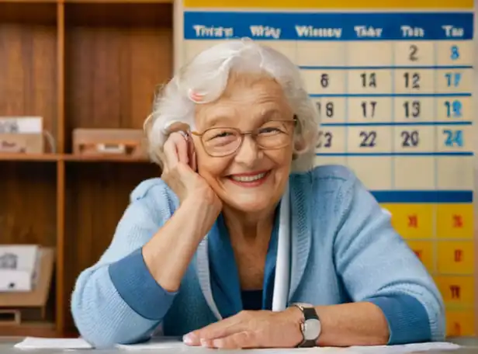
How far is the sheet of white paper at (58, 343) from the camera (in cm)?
120.2
